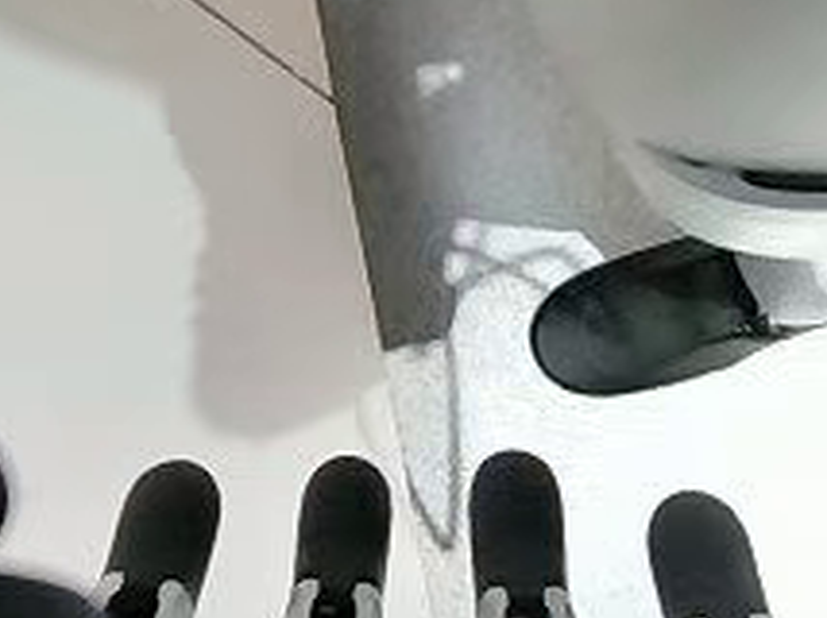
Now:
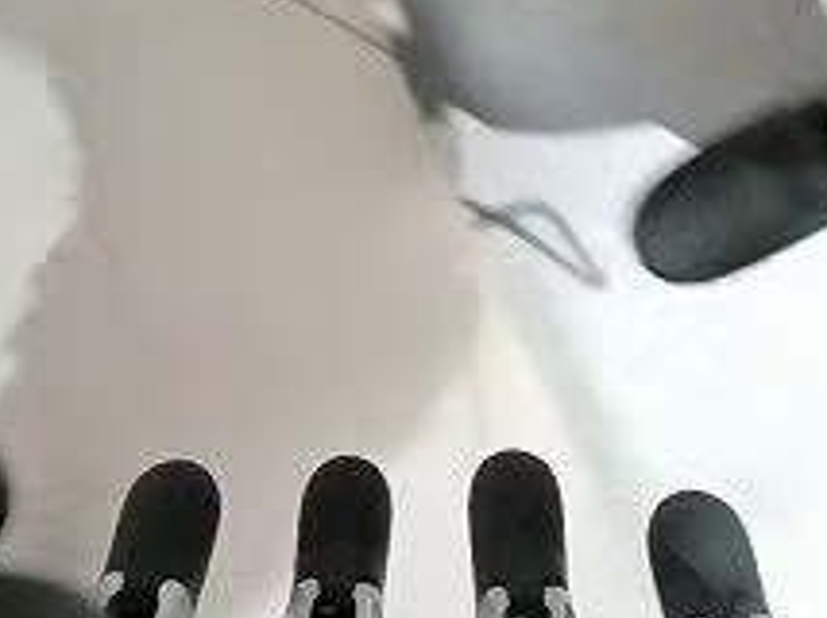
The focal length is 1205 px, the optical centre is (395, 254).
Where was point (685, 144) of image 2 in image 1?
[599, 256]
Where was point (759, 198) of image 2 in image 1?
[661, 325]
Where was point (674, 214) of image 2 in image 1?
[573, 325]
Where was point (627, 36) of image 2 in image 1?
[569, 145]
